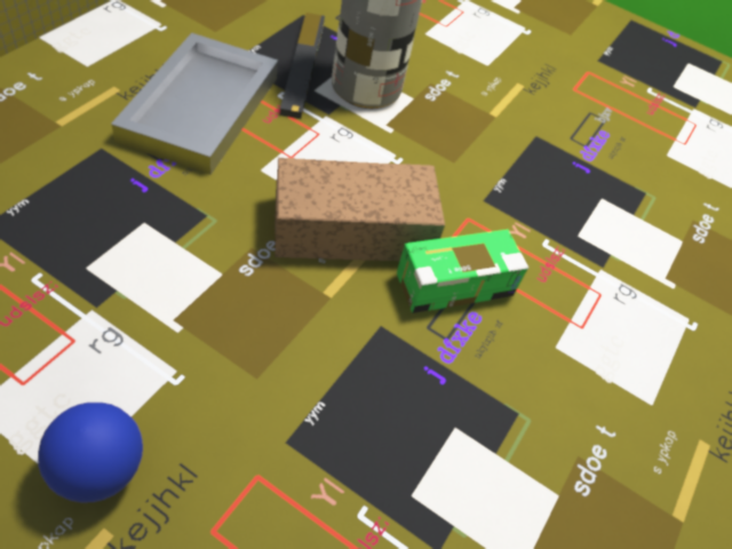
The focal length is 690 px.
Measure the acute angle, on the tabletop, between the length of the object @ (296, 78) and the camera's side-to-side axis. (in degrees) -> 85
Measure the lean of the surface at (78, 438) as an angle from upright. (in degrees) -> 80
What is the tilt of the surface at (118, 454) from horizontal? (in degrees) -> 50
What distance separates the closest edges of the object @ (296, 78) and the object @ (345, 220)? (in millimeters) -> 77
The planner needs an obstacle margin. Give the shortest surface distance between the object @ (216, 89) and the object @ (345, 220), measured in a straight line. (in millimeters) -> 45
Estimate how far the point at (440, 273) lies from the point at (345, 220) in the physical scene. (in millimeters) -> 61
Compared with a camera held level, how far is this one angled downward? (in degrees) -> 52
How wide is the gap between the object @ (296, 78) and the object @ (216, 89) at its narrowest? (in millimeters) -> 9
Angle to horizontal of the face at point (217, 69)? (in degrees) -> 0
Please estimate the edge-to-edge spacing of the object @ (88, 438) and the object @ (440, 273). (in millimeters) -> 161
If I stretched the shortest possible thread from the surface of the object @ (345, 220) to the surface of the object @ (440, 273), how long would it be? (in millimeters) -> 4
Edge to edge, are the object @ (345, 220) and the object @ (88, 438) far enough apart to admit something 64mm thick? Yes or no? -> Yes
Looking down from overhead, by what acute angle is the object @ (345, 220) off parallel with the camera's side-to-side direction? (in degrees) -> 4
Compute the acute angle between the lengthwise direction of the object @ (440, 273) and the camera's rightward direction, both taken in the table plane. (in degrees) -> 17
